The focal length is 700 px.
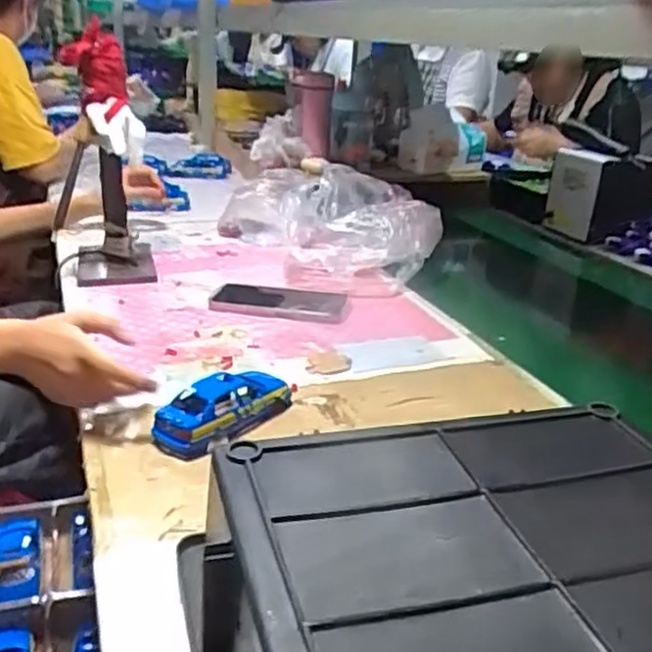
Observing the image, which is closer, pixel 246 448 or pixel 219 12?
pixel 246 448

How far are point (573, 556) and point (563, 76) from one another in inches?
77.38

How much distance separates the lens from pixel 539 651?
0.935ft

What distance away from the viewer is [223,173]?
1633 mm

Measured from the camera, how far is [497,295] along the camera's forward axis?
4.995ft

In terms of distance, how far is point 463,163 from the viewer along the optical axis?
1.53 metres

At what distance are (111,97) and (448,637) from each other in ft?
2.58

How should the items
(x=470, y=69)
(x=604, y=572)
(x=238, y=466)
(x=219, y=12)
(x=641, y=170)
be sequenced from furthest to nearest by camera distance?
(x=470, y=69) > (x=219, y=12) > (x=641, y=170) > (x=238, y=466) > (x=604, y=572)

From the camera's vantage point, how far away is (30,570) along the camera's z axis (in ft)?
2.40

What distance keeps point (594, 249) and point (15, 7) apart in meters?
1.37

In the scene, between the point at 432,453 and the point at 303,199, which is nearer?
the point at 432,453

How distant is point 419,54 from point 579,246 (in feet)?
5.59

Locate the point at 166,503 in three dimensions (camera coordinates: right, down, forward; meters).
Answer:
(-0.115, 0.128, 0.503)

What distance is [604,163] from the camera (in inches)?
48.01

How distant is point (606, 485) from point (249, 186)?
33.42 inches

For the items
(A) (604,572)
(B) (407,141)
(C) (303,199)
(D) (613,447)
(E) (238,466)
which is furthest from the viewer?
(B) (407,141)

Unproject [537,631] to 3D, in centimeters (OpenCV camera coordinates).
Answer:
(9.0, 12.9, 29.5)

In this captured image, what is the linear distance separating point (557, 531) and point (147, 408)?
39.3 centimetres

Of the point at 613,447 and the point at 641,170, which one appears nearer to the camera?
the point at 613,447

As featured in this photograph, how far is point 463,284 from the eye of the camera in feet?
5.03

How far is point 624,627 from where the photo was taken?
300mm

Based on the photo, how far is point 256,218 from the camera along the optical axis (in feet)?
3.79

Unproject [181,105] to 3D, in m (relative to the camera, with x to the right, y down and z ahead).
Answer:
(-0.504, -0.771, 2.436)
